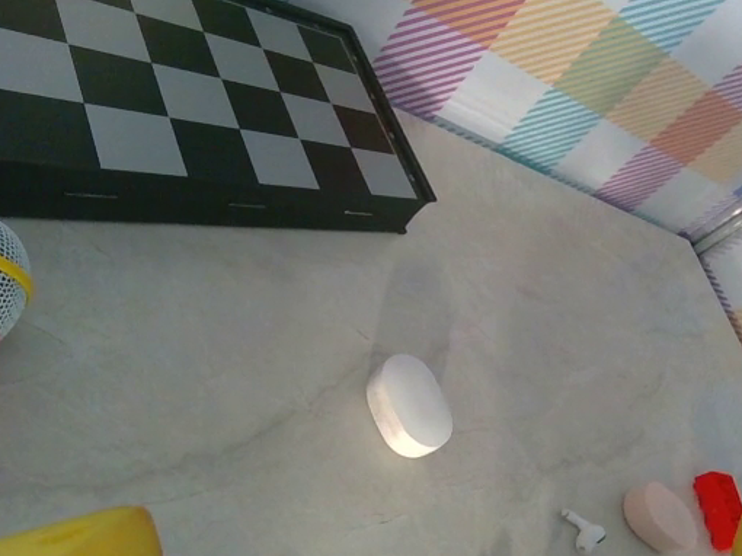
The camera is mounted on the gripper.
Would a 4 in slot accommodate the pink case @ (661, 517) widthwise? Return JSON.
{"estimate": true}
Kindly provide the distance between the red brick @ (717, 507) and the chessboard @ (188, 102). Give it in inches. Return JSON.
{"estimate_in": 19.5}
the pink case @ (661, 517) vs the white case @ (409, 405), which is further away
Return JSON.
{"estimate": "pink case"}
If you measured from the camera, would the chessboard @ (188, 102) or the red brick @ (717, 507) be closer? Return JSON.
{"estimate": "chessboard"}
